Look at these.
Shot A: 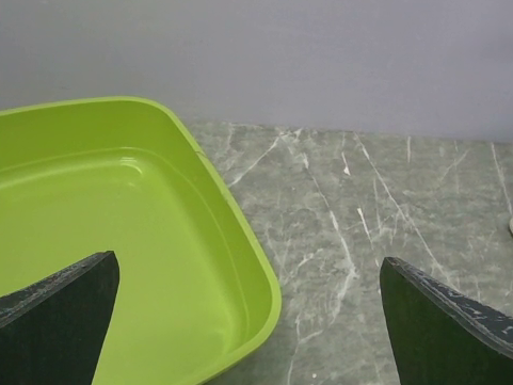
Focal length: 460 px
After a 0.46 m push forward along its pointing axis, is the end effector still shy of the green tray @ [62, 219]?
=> no
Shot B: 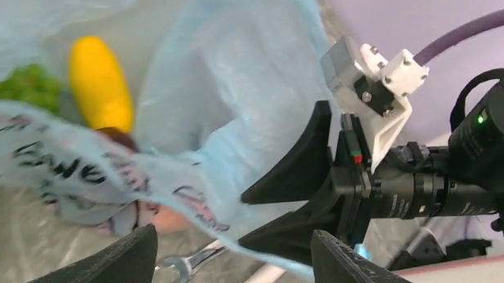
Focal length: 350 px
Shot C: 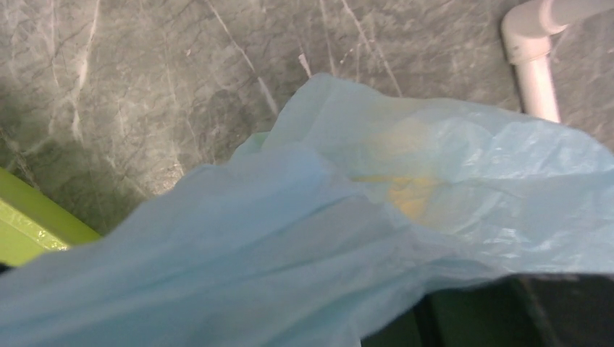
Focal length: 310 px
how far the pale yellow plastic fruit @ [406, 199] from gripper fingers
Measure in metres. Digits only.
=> 0.132
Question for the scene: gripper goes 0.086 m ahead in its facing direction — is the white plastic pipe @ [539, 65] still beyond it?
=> yes
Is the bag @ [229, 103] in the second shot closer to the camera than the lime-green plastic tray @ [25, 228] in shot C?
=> no
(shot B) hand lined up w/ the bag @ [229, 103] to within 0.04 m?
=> no
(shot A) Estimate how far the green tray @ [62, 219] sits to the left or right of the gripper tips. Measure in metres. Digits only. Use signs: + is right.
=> -0.221
